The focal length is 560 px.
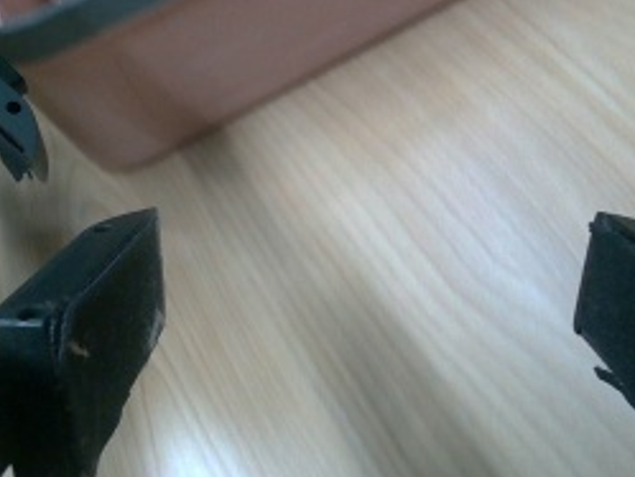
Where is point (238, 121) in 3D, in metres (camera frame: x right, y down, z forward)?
(-0.037, -0.055, 0.258)

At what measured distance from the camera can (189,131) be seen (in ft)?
0.82

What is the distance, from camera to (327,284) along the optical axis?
0.672ft

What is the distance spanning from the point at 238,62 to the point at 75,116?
0.07 m

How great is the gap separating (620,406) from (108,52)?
20.7cm

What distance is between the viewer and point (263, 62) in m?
0.24

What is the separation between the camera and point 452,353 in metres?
0.18

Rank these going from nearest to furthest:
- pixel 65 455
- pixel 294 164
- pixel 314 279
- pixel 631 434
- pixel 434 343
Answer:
pixel 65 455, pixel 631 434, pixel 434 343, pixel 314 279, pixel 294 164

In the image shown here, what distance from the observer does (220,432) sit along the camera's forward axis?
0.607 feet

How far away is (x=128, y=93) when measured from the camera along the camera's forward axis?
217 millimetres

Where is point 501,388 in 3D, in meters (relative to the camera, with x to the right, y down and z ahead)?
(0.057, 0.047, 0.174)

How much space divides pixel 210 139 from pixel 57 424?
201 mm

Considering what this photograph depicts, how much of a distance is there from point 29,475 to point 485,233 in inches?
6.59

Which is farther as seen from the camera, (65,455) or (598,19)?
(598,19)

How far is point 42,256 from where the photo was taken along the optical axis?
0.785 ft

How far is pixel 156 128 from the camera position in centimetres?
23.8

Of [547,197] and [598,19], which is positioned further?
[598,19]

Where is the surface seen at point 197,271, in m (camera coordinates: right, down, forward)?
(-0.047, 0.013, 0.219)

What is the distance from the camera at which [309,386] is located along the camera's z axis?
0.19m

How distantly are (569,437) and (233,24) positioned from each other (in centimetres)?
18.6

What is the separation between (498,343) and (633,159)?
9.0 cm

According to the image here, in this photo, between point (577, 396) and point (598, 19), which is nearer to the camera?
point (577, 396)

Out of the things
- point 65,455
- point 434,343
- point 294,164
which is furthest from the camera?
point 294,164
